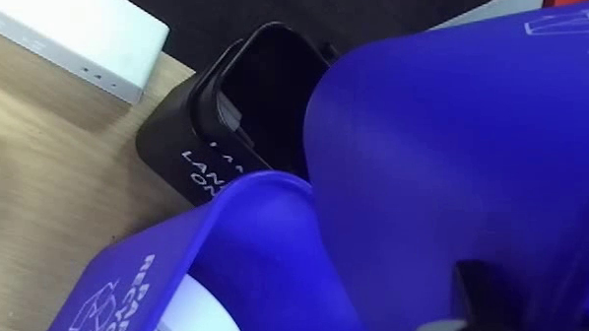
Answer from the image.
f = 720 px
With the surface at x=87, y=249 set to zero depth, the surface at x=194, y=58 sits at 110.3 cm.
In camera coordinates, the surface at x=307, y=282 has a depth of 68.1 cm.
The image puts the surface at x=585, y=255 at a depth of 12.5 cm.
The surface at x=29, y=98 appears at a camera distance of 74.4 cm.
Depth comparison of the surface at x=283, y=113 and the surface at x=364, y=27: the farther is the surface at x=364, y=27.
